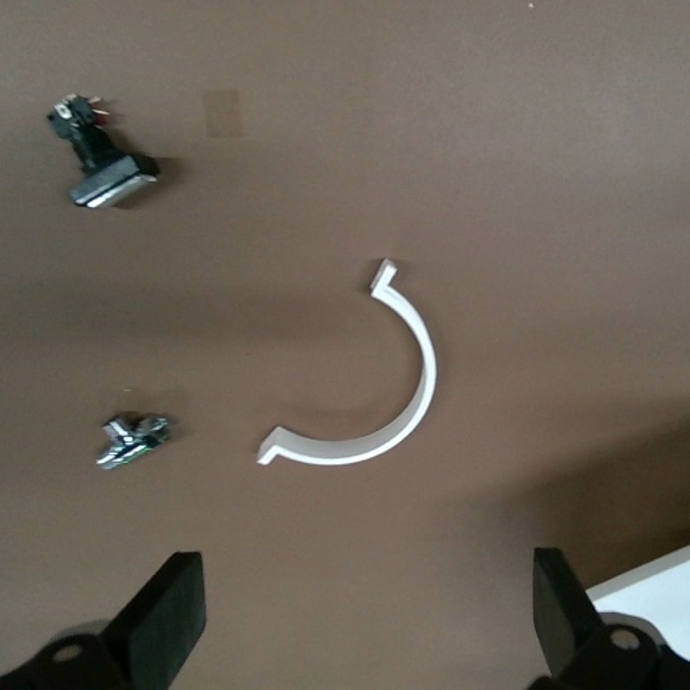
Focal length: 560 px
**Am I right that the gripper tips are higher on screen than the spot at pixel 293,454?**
No.

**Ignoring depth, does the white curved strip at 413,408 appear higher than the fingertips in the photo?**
Yes.

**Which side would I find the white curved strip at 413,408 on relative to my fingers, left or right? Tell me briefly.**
Right, that's it.

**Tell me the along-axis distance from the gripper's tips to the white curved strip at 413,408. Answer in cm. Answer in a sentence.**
I'd say 29.7 cm.

